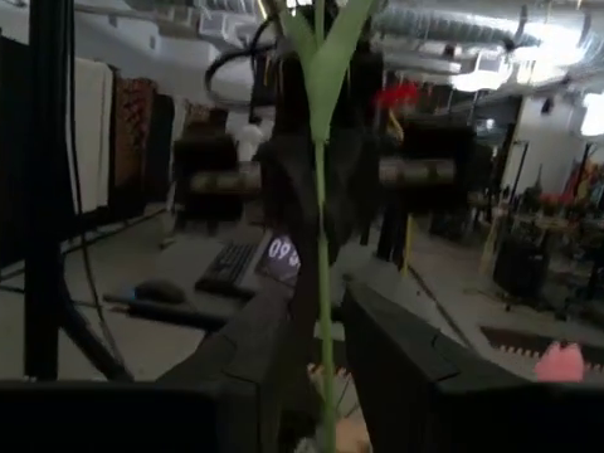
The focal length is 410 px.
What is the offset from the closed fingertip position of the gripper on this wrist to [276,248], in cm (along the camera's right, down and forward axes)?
(-7.8, 4.3, 103.3)

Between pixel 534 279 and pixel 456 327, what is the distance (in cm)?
140.9

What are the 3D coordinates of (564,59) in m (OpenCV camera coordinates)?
(2.618, -1.670, 4.209)

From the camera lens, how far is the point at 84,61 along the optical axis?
11.034 feet

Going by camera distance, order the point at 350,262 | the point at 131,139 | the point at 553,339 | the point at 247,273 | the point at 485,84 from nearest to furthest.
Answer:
1. the point at 247,273
2. the point at 350,262
3. the point at 553,339
4. the point at 131,139
5. the point at 485,84

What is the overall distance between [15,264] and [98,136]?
1312mm

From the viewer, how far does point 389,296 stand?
1024 mm

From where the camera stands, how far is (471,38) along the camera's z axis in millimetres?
4211

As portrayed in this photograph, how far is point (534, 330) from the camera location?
11.535 ft

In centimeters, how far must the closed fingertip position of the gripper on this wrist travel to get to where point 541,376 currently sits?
34.4

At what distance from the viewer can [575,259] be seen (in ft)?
14.457

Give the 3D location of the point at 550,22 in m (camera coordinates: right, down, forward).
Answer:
(2.296, -1.897, 3.891)

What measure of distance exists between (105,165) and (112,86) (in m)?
0.729

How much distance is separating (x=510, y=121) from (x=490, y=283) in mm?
1976

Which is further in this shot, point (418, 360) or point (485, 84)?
point (485, 84)

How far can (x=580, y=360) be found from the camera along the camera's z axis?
0.361 m

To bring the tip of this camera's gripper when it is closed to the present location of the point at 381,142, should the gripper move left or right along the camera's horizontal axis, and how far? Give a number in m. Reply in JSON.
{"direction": "right", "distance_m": 0.045}

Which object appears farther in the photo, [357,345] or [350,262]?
[350,262]

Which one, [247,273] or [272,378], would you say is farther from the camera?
[247,273]

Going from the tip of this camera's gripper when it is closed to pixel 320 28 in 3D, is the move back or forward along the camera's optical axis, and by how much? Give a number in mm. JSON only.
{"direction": "forward", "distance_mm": 127}

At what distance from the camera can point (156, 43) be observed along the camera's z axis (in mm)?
4853

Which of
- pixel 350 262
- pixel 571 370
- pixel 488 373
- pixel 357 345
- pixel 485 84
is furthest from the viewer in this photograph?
pixel 485 84

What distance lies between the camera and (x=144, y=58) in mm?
4866

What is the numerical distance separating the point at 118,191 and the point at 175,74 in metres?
1.757

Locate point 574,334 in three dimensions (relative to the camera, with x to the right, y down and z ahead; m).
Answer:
(2.327, 0.922, 3.600)

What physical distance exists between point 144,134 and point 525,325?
4195mm

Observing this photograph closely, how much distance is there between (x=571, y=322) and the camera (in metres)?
3.846
